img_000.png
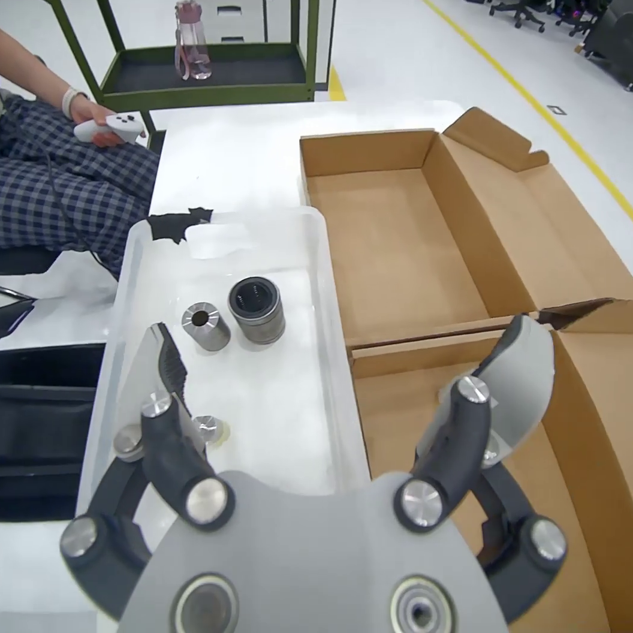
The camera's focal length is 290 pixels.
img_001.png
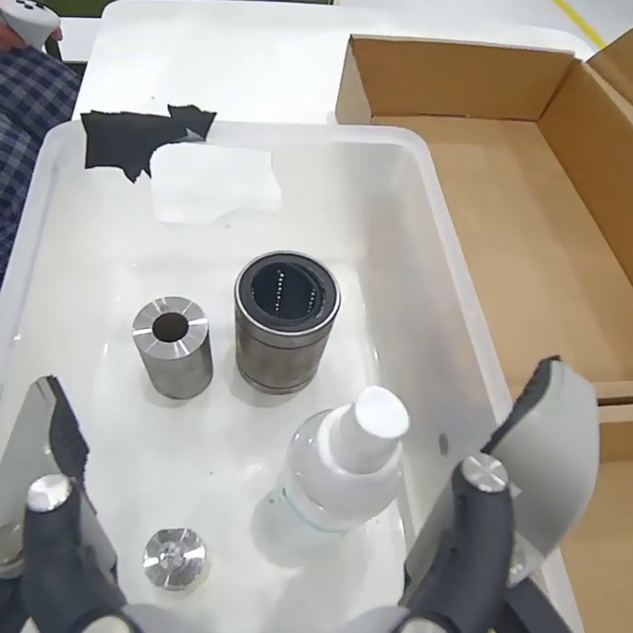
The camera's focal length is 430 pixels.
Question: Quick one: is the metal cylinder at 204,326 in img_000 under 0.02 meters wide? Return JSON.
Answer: {"value": false}

